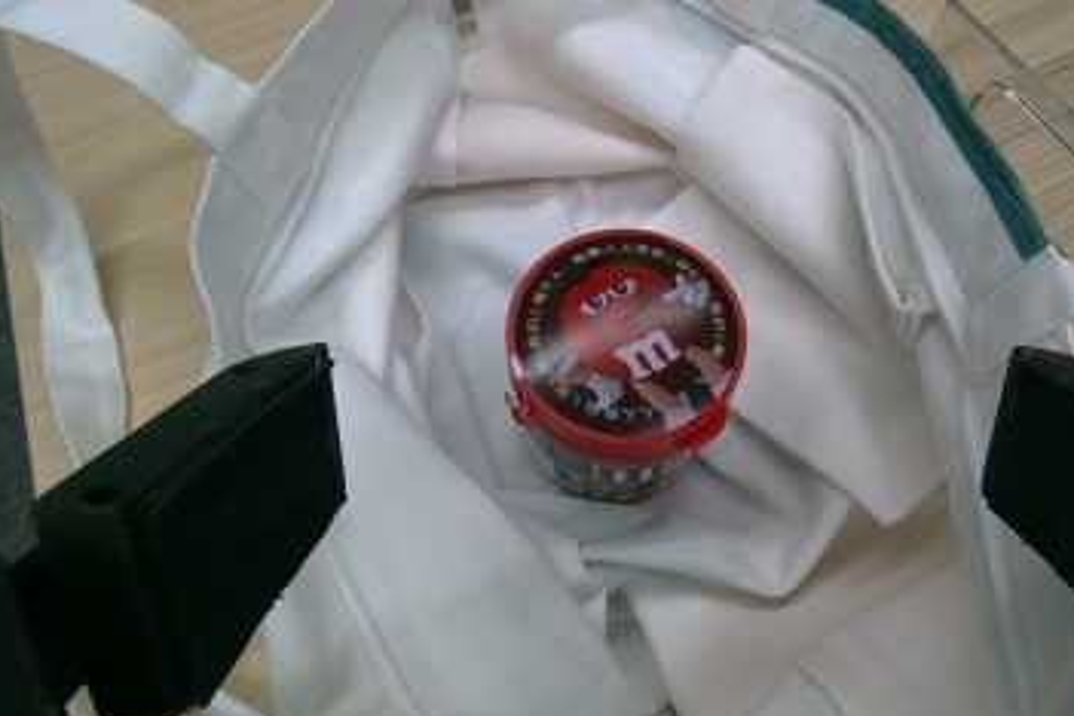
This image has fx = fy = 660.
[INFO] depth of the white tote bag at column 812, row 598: 21.2 centimetres
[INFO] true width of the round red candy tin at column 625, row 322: 6.0 centimetres
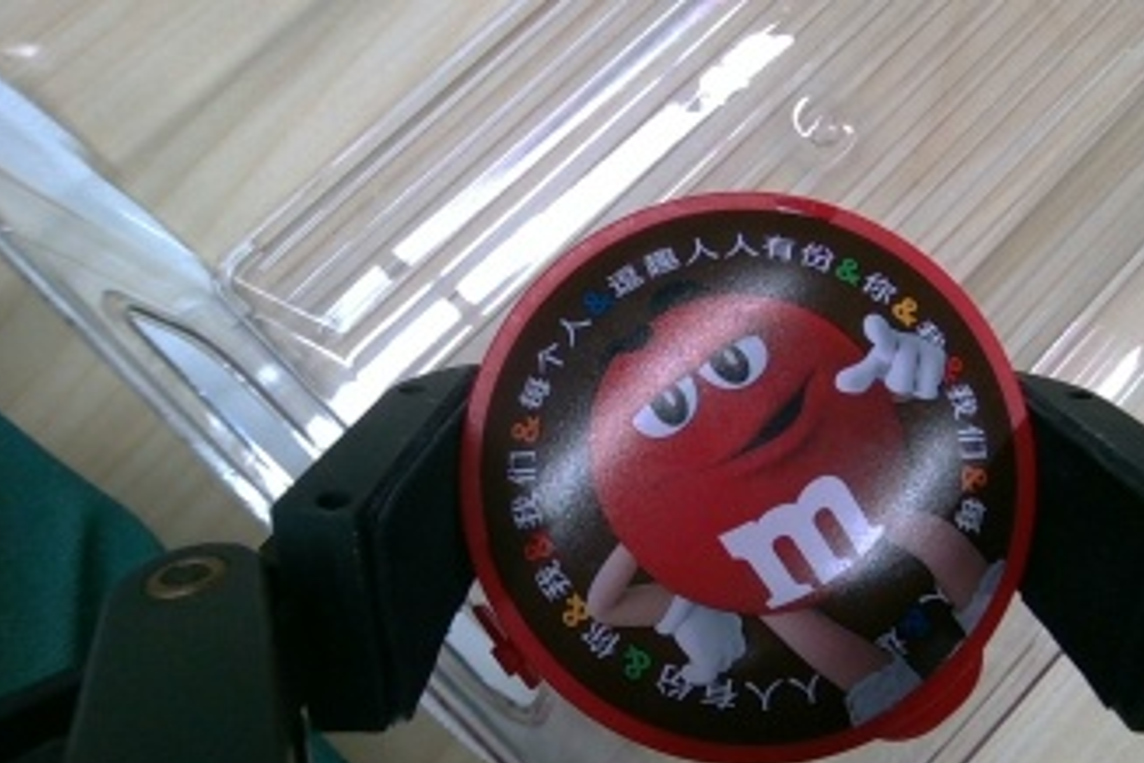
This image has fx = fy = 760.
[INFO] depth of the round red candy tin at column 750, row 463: 7.2 centimetres
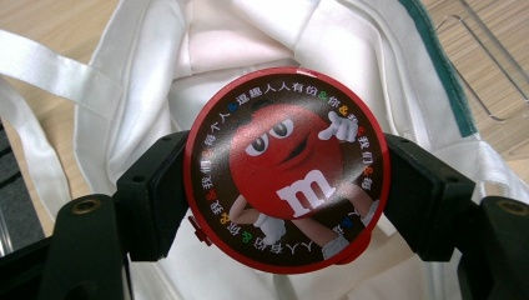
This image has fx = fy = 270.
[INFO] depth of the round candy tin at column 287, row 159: 7.4 centimetres
